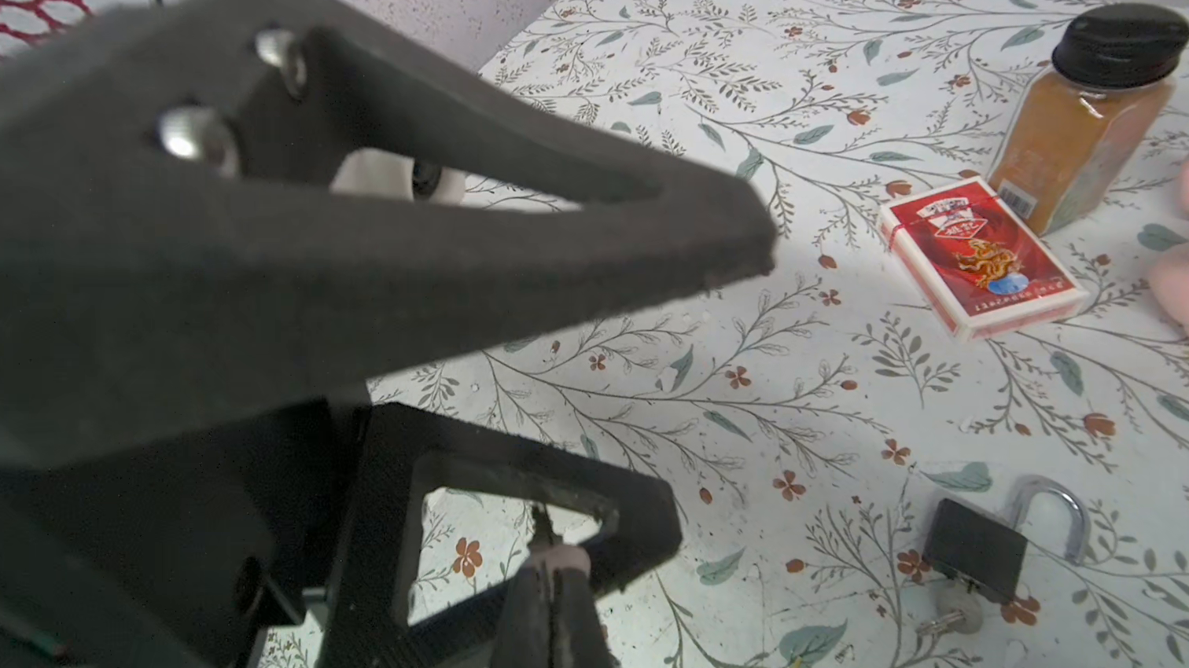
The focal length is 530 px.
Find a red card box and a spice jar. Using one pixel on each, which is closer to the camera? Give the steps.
Red card box: pixel (995, 284), depth ≈ 28.0 cm
Spice jar: pixel (1095, 100), depth ≈ 24.8 cm
Depths: 24.8 < 28.0
Closer to the camera: spice jar
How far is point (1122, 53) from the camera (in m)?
0.236
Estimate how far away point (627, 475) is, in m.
0.125
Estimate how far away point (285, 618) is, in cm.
9.8
